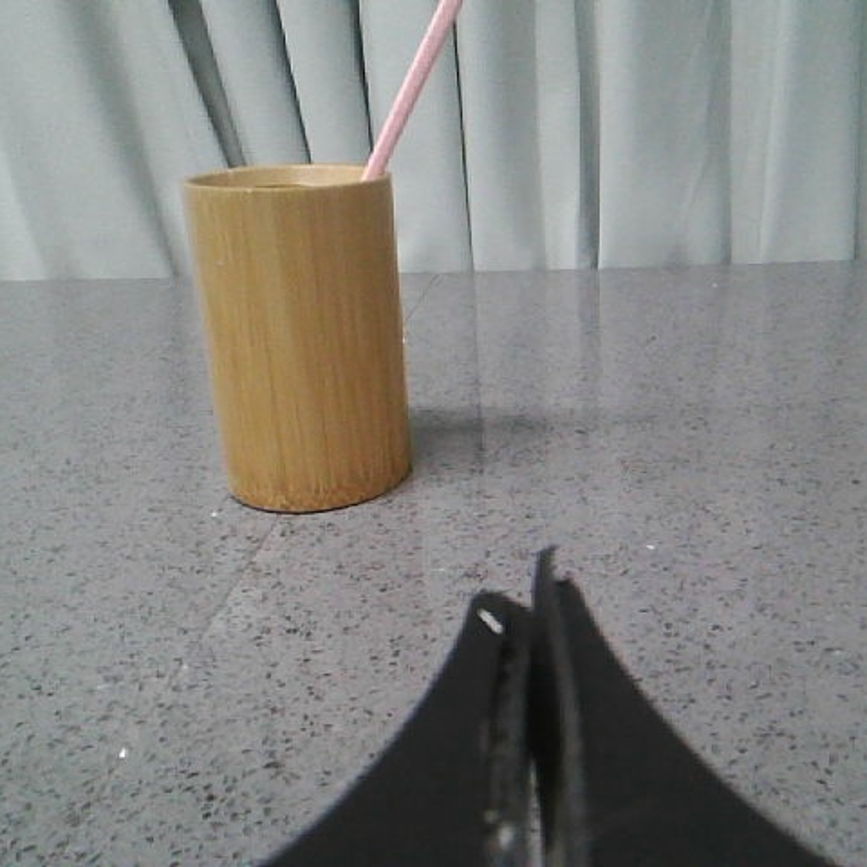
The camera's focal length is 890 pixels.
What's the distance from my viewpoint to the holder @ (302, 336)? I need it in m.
0.339 meters

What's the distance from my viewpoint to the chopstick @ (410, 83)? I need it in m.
0.339 meters

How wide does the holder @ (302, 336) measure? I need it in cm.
7.7 centimeters

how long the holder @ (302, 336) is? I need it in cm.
15.0 centimeters

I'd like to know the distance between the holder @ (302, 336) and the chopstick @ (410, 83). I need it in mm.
105 millimeters

